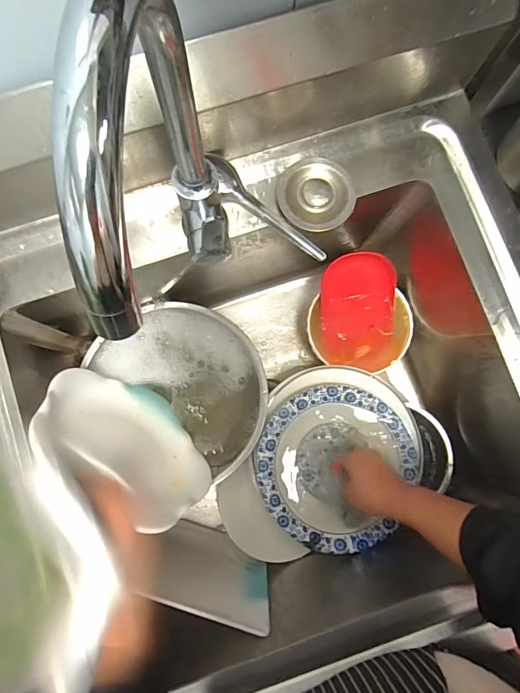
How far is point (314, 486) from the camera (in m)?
0.551
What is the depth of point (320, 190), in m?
0.433
